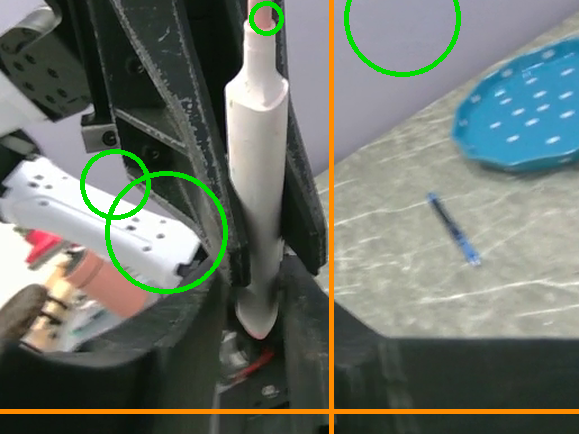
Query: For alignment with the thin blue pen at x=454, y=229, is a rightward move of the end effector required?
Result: Yep
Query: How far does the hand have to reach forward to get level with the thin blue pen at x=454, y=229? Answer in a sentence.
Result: It's 196 millimeters.
